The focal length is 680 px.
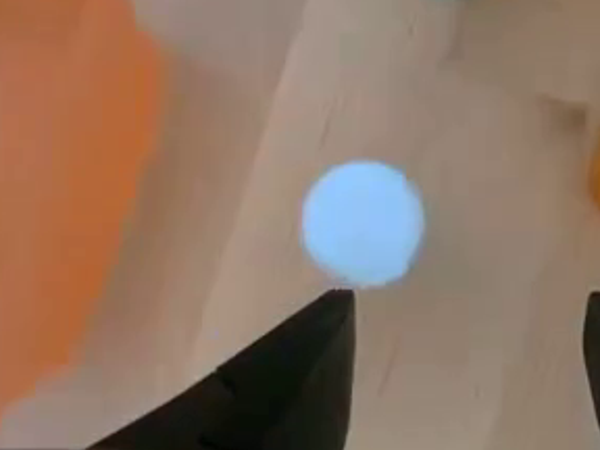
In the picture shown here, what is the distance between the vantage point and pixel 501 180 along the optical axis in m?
0.202

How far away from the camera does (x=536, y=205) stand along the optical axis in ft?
0.656

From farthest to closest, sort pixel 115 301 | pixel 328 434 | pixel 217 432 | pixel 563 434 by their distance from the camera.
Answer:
pixel 115 301
pixel 563 434
pixel 328 434
pixel 217 432

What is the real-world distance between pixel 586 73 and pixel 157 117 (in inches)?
5.29

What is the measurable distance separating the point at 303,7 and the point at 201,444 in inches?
6.81

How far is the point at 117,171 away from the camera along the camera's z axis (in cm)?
21.8

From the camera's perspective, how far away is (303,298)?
0.209 metres

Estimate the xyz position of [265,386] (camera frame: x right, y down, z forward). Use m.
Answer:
(-0.003, 0.017, 0.075)

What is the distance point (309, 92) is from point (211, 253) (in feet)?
0.190

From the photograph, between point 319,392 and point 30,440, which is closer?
point 319,392

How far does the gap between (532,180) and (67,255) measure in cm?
14.4

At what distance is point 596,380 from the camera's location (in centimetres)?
9.3

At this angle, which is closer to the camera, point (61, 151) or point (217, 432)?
point (217, 432)

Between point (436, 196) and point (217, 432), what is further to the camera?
point (436, 196)

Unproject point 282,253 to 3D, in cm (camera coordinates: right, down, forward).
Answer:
(-0.5, 0.8, 21.1)

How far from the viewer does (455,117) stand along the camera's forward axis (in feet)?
0.670

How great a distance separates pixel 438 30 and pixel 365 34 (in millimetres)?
23

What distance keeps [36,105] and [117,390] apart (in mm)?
91

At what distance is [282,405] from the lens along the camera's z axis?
0.071 meters

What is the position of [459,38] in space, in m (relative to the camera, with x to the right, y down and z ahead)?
(0.050, -0.058, 0.205)

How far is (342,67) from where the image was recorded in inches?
8.26

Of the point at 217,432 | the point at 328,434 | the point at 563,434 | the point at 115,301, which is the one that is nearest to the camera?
the point at 217,432

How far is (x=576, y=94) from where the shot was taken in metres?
0.199
